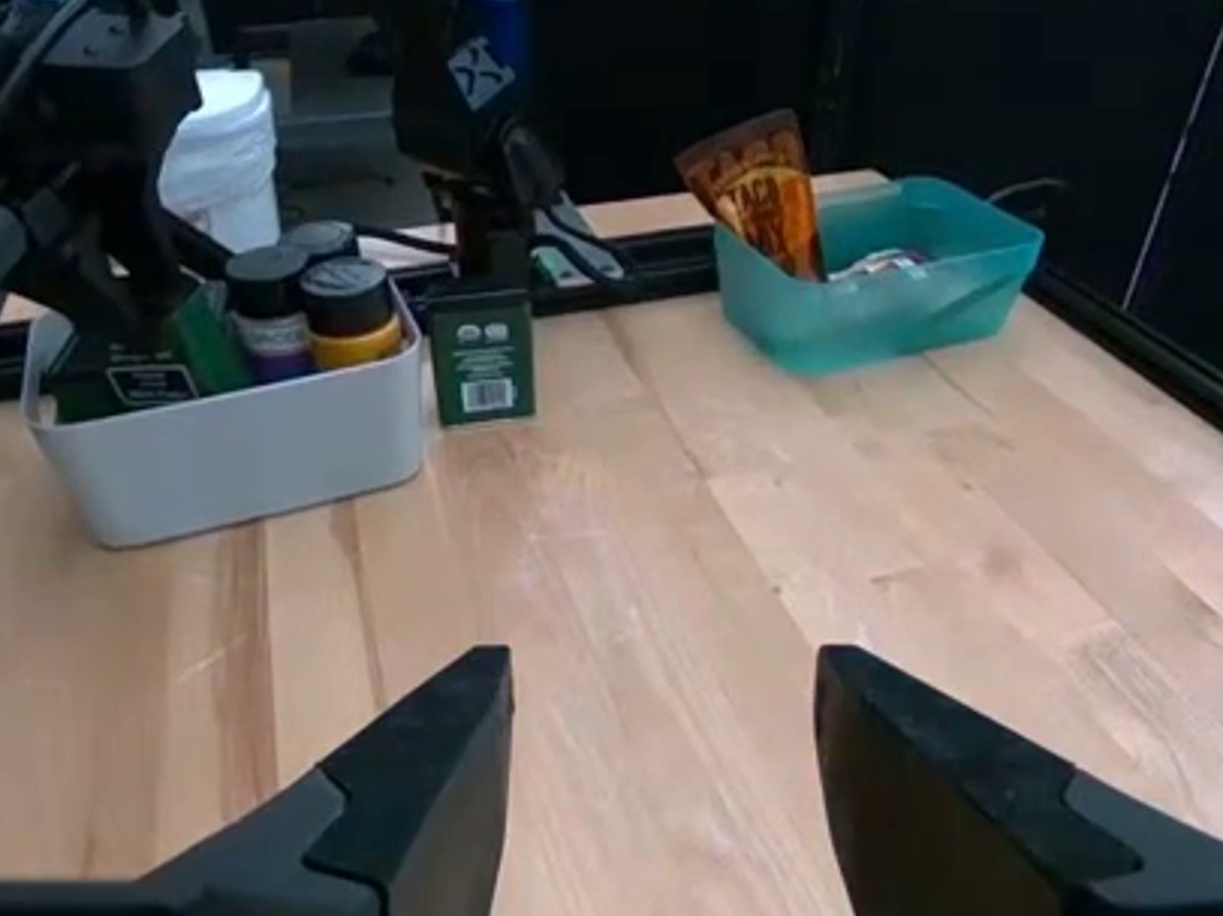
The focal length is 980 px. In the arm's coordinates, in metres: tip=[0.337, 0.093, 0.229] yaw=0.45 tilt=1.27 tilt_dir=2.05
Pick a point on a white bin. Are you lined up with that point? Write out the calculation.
White bin: pixel (251, 441)
Where the gripper would land if it went straight down: below the image
Offset right in the image ≈ -0.193 m
Offset up in the image ≈ 0.334 m
Image right, in the arm's axes = (cos(yaw), sin(yaw)) = (cos(0.45), sin(0.45)) = (0.900, 0.435)
Image up, in the arm's axes = (-sin(yaw), cos(yaw)) = (-0.435, 0.900)
Move = offset right × image right + offset up × image up = -0.193 × (0.900, 0.435) + 0.334 × (-0.435, 0.900) = (-0.319, 0.217) m
Goal = tip + move = (0.337, 0.093) + (-0.319, 0.217) = (0.018, 0.310) m
Length of the move = √((-0.319)² + 0.217²) = 0.386 m
Lined up (within 0.02 m)? 0.386 ≥ 0.02, so no
